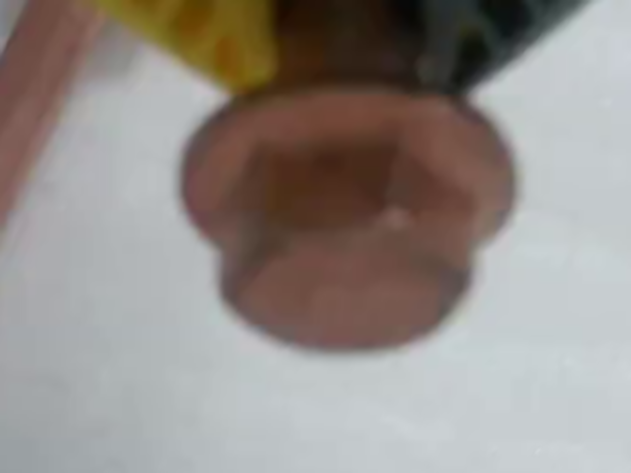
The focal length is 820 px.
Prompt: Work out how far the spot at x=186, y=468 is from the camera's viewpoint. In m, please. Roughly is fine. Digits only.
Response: 0.23

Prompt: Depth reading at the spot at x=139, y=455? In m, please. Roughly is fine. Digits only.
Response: 0.23

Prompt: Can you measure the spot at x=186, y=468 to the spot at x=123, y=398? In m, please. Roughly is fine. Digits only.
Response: 0.03

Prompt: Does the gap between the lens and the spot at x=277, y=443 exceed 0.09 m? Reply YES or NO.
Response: YES

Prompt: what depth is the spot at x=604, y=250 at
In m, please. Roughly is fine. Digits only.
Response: 0.21

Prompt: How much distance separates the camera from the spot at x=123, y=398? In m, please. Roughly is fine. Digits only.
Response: 0.24

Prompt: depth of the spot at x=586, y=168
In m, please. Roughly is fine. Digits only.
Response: 0.21

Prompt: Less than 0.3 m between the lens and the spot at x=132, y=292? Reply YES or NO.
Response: YES

